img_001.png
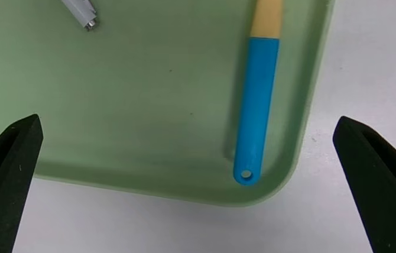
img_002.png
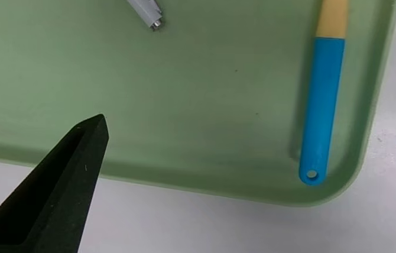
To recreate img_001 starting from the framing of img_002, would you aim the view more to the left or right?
Right
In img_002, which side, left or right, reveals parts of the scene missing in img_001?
Left
